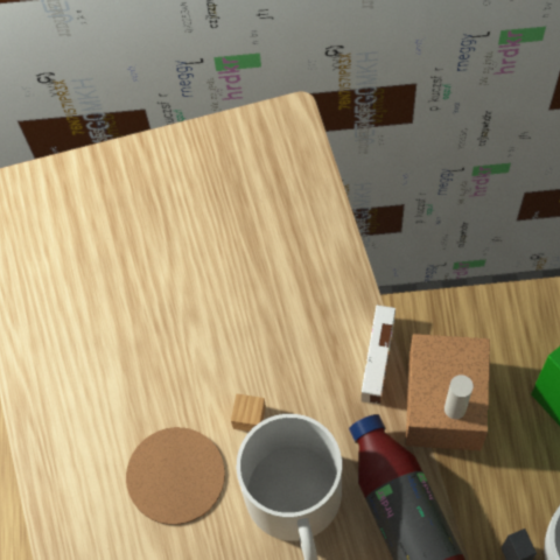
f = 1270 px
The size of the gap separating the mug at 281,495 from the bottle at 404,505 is 1.4 cm.
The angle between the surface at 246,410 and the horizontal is 0 degrees.
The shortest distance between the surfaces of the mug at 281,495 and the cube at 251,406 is 1.9 cm.
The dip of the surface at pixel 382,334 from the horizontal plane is 0 degrees.
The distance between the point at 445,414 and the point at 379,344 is 9.8 cm.
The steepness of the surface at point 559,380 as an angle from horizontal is 90 degrees.
